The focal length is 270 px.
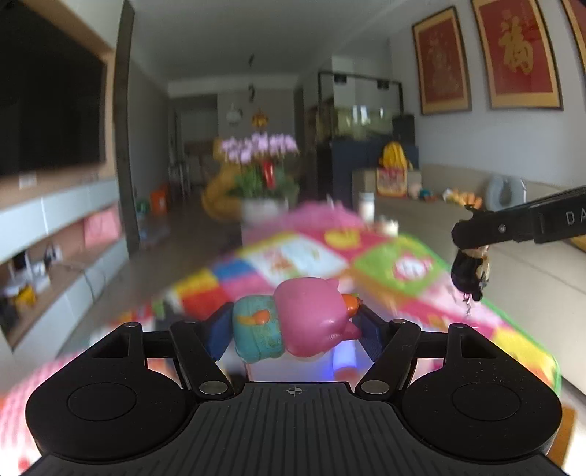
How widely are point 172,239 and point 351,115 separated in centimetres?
224.1

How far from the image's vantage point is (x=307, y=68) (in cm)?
426.5

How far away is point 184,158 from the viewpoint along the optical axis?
542.2cm

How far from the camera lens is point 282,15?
7.850 ft

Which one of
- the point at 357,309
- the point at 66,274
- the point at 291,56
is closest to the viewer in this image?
the point at 357,309

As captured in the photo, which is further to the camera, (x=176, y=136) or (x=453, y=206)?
(x=176, y=136)

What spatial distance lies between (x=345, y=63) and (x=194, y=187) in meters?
3.733

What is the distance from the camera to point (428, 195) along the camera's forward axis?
1804mm

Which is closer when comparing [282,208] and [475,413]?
[475,413]

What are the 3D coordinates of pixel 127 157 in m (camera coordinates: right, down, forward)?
(-1.616, -0.821, 2.215)

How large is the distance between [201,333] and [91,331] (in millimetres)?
1529

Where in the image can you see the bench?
(403, 263)

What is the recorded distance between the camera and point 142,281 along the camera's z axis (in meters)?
1.722

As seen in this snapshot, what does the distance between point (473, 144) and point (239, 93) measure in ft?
15.211

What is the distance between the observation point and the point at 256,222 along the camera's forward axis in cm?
133.9

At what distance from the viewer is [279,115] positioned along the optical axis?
5156 millimetres

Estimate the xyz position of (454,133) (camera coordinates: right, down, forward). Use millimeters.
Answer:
(1400, -944, 1954)

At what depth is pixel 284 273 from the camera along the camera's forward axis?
61.8 centimetres
